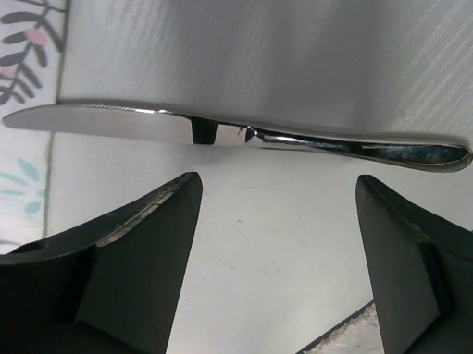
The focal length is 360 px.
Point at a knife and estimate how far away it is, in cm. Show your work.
Pixel: (106, 120)
Edges: (17, 111), (471, 158)
Apparent size = √((471 − 17)² + (158 − 111)²) = 456 px
Physical size ≈ 18.3 cm
Distance = focal length × physical size ÷ apparent size = 360 × 18.3 ÷ 456 = 14.4 cm
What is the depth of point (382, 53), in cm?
12.4
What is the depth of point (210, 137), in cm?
14.4
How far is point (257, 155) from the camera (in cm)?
15.4
